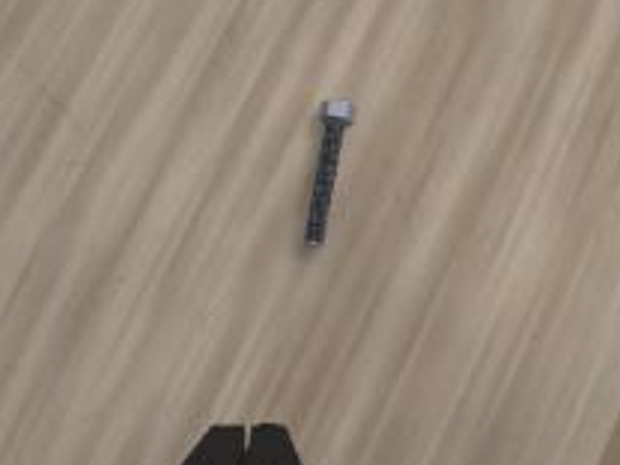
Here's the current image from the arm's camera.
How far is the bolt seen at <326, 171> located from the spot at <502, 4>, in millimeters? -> 67 millimeters
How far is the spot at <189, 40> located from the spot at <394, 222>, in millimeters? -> 70 millimeters
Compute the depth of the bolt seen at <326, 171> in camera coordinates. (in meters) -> 0.228 meters
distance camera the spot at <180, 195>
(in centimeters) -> 23.3 centimeters
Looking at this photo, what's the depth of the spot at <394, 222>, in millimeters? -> 232 millimeters
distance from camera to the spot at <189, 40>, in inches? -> 9.5 inches
